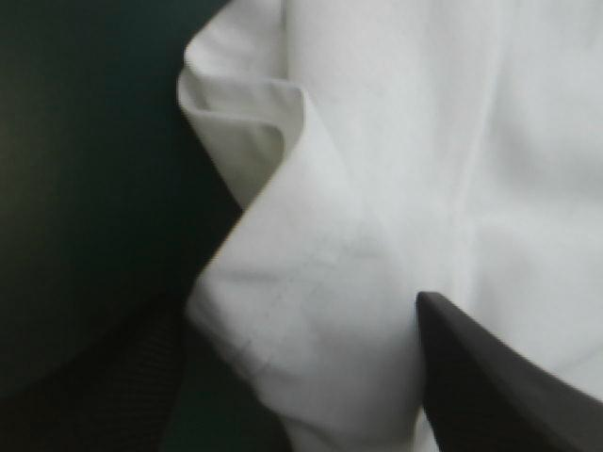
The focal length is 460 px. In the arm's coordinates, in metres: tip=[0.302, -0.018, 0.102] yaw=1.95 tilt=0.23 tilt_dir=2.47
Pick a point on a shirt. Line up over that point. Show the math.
Shirt: at (311, 282)
Spot straight below the gripper: (303, 325)
Gap right in the picture: about -0.002 m
Gap up in the picture: about 0.019 m
Picture right, in the arm's axes = (cos(yaw), sin(yaw)) = (cos(1.95), sin(1.95)) = (-0.370, 0.929)
Picture up, in the arm's axes = (-sin(yaw), cos(yaw)) = (-0.929, -0.370)
Move = gap right * picture right + gap up * picture up = -0.002 * (-0.370, 0.929) + 0.019 * (-0.929, -0.370) = (-0.017, -0.009) m
Target = tip + move = (0.302, -0.018) + (-0.017, -0.009) = (0.285, -0.027) m
Distance to move = sqrt((-0.017)^2 + (-0.009)^2) = 0.019 m
Lined up before moving (within 0.02 m)? 0.019 < 0.02, so yes
